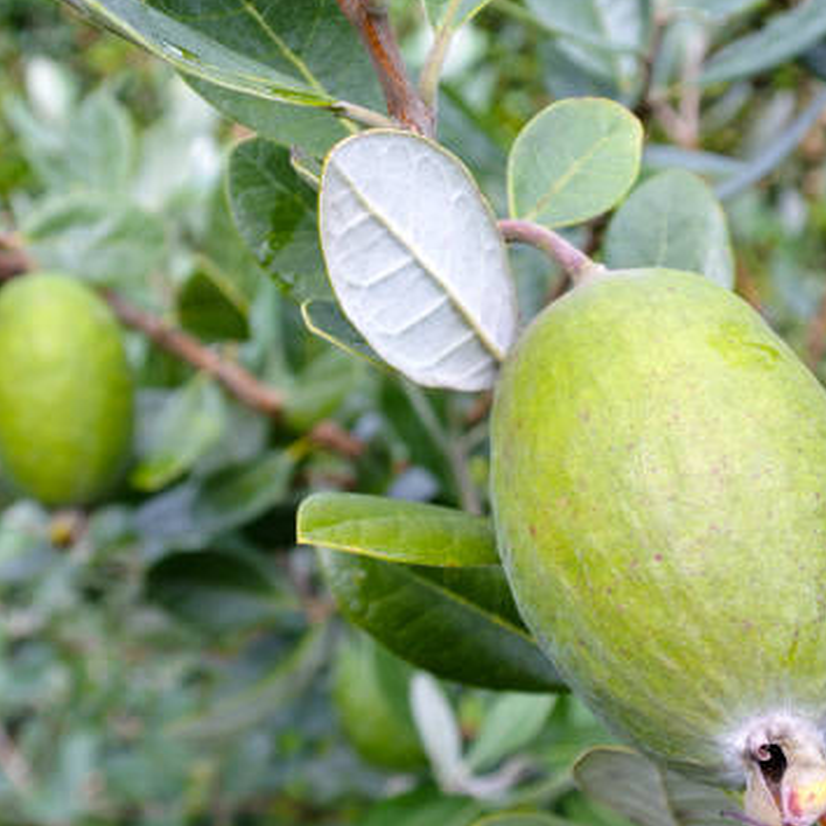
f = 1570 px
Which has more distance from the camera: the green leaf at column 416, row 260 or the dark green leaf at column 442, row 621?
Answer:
The dark green leaf
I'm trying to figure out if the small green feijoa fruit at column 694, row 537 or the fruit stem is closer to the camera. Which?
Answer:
The small green feijoa fruit
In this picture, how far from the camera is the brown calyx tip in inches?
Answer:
6.5 inches
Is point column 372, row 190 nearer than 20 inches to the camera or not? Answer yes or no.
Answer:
Yes
